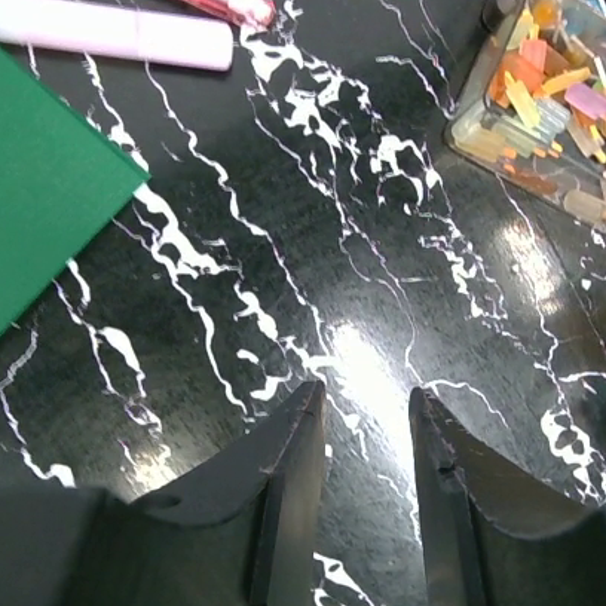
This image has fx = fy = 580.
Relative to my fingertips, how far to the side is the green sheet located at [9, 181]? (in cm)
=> 18 left
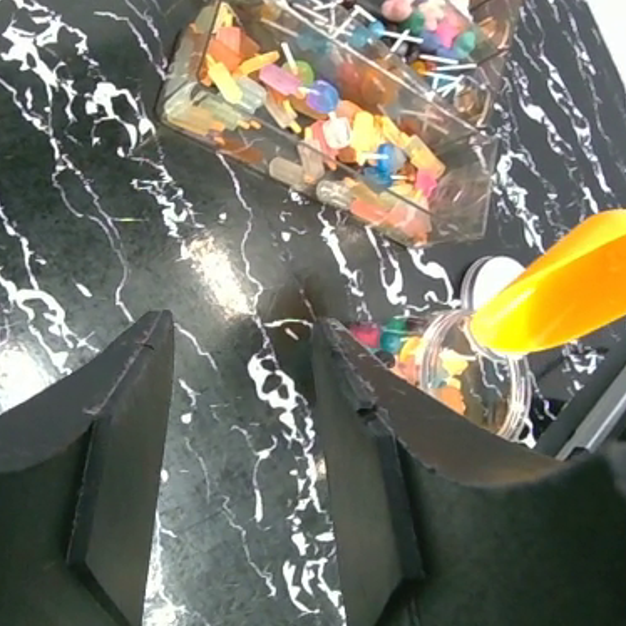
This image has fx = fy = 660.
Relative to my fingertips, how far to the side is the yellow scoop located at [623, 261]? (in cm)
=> 20 right
